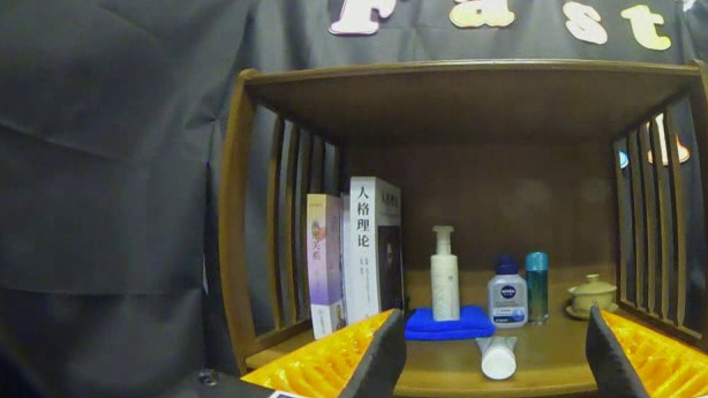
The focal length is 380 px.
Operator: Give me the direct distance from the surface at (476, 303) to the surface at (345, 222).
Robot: Taking depth into account, the surface at (476, 303) and the surface at (345, 222) are 305 millimeters apart.
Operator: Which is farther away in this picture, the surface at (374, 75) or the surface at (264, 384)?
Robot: Between the surface at (264, 384) and the surface at (374, 75), the one that lies farther from the camera is the surface at (374, 75).
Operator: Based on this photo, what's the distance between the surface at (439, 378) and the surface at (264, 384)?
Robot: A straight line from the surface at (439, 378) to the surface at (264, 384) would be 337 millimeters long.
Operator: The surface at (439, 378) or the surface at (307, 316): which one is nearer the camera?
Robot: The surface at (439, 378) and the surface at (307, 316) differ in depth, and the closer of them is the surface at (439, 378).
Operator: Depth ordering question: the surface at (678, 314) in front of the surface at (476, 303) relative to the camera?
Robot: Yes.
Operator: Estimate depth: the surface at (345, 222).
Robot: Relative to the camera, the surface at (345, 222) sits at a depth of 574 millimeters.
